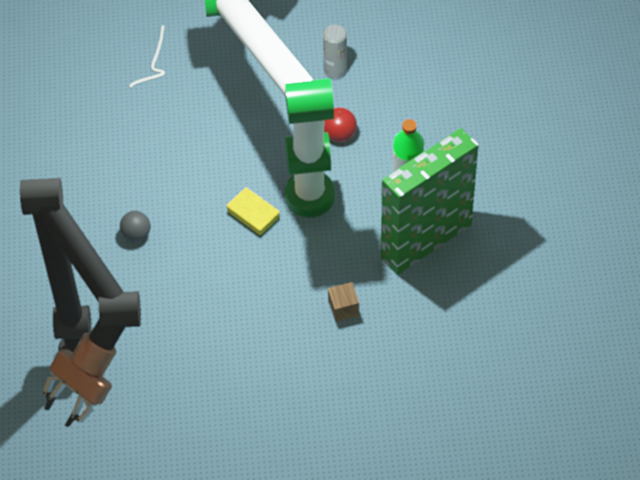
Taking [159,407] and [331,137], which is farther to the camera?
[331,137]

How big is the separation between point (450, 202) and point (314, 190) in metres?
0.305

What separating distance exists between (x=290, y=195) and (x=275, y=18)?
52.5 centimetres

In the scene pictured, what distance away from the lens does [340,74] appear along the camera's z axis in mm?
4276

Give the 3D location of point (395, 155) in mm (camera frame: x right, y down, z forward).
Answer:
(160, -179, 4022)

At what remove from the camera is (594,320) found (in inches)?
154.65

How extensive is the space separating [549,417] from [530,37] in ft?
3.217

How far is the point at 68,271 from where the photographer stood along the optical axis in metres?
3.615

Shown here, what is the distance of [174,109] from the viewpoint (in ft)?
13.947

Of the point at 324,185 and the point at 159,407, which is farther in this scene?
the point at 324,185

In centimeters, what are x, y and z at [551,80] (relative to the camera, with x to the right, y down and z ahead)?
(52.0, -35.9, 427.7)

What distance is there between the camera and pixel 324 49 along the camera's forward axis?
4.221 metres

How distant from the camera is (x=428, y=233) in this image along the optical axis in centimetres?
395.5

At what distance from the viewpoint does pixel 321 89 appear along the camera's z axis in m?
3.669

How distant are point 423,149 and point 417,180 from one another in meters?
0.250

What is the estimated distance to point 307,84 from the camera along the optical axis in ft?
12.064

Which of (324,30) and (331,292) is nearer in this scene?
(331,292)

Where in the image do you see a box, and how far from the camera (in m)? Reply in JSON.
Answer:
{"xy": [428, 201], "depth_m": 3.853}
